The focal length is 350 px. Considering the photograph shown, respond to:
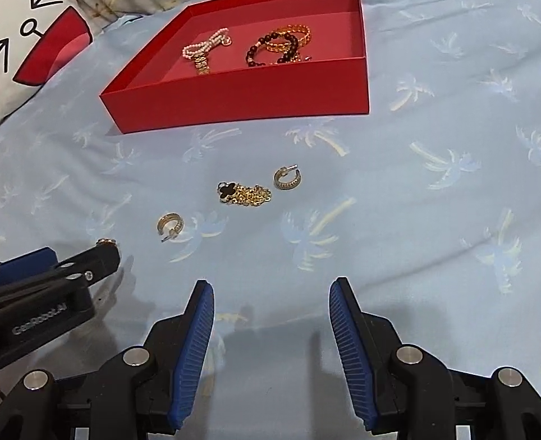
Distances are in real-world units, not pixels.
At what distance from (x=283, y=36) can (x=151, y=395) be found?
14.76 inches

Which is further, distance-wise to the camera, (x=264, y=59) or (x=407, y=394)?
(x=264, y=59)

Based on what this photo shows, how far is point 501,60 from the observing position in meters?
0.267

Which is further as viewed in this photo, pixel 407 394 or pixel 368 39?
pixel 368 39

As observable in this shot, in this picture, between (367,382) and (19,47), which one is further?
(19,47)

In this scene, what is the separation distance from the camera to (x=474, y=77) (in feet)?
0.837

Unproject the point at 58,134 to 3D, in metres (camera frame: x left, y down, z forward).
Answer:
(0.265, -0.103, 0.367)

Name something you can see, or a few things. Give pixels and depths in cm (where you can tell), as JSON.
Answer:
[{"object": "beaded bracelet", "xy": [277, 46]}, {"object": "red box", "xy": [235, 101], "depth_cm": 26.7}, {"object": "gold hoop earring", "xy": [169, 225]}, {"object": "pearl bracelet", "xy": [202, 49]}, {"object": "cat-face cushion", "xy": [4, 51], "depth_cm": 43.6}, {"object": "clover chain", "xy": [245, 193]}]

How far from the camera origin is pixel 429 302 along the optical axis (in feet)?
0.499

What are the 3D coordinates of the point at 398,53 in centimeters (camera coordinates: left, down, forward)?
(-12.9, -16.6, 30.2)

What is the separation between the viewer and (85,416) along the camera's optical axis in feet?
0.212

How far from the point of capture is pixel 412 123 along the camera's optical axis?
237mm

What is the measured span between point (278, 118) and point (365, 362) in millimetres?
230

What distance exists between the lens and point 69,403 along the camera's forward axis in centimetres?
6.5

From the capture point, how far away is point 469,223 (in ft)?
0.569

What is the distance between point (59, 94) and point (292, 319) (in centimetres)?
53.6

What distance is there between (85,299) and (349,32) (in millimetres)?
371

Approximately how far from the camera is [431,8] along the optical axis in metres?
0.342
